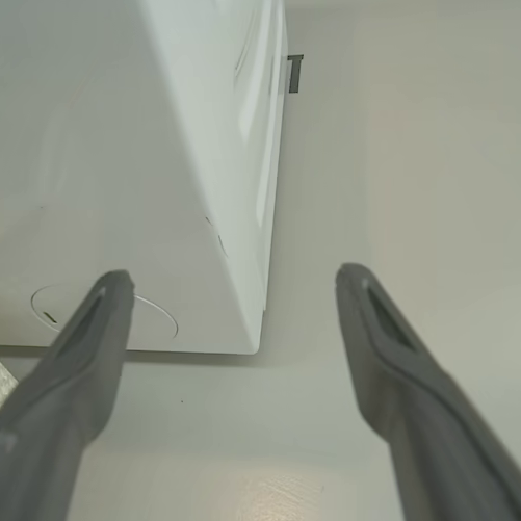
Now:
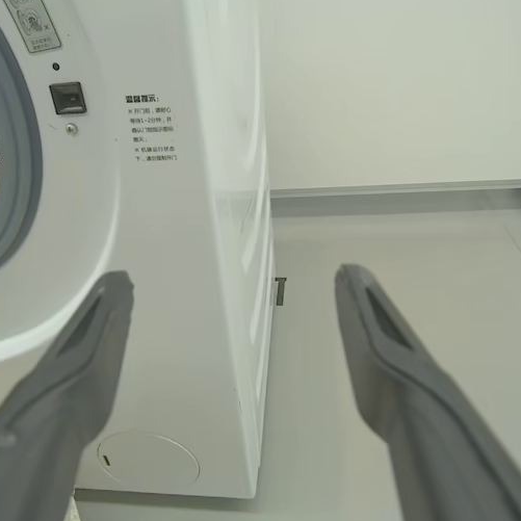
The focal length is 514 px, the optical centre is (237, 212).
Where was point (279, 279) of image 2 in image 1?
[293, 60]
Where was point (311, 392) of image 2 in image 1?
[334, 205]
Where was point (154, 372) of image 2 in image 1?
[61, 201]
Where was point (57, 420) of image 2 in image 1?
on the gripper
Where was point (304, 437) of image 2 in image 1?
[325, 264]
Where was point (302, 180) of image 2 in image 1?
out of view
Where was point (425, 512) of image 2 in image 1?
on the gripper
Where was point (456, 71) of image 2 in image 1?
out of view
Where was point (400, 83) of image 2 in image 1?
out of view
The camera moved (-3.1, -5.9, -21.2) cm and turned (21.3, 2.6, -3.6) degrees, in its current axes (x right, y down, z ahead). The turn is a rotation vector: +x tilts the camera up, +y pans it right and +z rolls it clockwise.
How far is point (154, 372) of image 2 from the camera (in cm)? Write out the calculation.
Same point in image 1: (61, 201)
Lens distortion: small
With the camera's turn undone = (61, 201) rotated by (-21.3, -2.6, 3.6) degrees = (17, 388)
Disparity in x = 17 - 154 = -137 px
Pixels from centre = 17 - 237 = -220 px
Depth = (focal length * move right - pixels from centre * move ahead) / disparity = (514 * (-3.1) - (-220) * (-21.2)) / (-137) = (-1593.4 - 4664) / (-137) = -6257.4 / (-137) = 45.7 cm
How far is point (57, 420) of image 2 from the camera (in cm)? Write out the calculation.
Same point in image 1: it moves with the camera, so can't triangulate
Depth by eye ~ 7.2 cm
